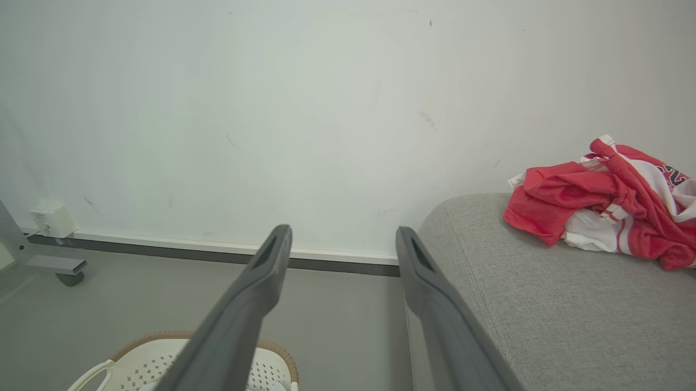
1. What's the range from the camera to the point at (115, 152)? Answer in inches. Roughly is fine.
25 inches
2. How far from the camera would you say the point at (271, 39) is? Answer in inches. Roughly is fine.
19 inches
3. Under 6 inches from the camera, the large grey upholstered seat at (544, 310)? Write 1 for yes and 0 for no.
0
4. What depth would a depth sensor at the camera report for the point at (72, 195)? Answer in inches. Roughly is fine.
29 inches
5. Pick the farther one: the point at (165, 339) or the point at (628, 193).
the point at (165, 339)
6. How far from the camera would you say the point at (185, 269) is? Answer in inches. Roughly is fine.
30 inches
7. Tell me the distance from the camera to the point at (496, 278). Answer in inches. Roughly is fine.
11 inches
